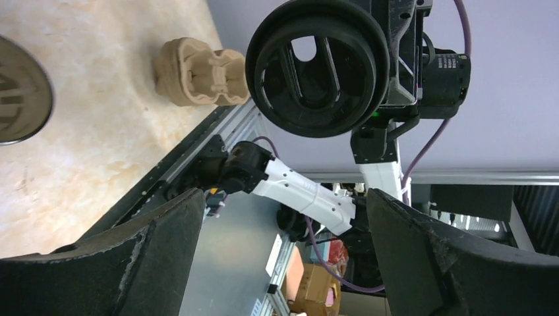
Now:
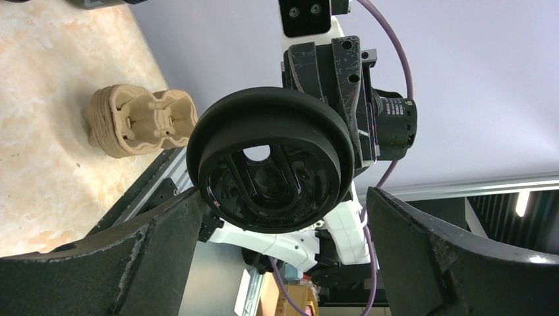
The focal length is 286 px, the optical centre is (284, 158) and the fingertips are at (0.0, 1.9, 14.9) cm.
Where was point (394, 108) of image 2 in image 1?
[446, 62]
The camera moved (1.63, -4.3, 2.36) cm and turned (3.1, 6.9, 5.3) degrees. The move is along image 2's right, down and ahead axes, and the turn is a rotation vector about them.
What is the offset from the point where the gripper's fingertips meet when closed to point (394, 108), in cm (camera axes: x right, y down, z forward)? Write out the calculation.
Match in image 1: (446, 62)
Lens distortion: small
Corrected for the turn = (446, 62) rotated by (-3.1, -6.9, -5.3) degrees = (393, 72)
Disparity in y = 72 - 108 = -36 px
Pixels from centre = 72 - 158 = -86 px
Depth = (focal length · move down - pixels from centre · move ahead) / disparity = (286 · (-4.3) - (-86) · 2.36) / (-36) = (-1229.8 - (-202.96)) / (-36) = -1026.84 / (-36) = 28.5 cm
Right of the camera = (x - centre x) · depth / focal length = (394 - 284) · 28.5 / 286 = 11.0 cm
Down from the camera = (y - centre y) · depth / focal length = (108 - 158) · 28.5 / 286 = -5.0 cm
Offset = (right, down, depth) - fingertips = (11.0, -5.0, 28.5) - (0.0, 1.9, 14.9) = (11.0, -6.9, 13.6) cm
If I closed now, would that point be between the fingertips? no
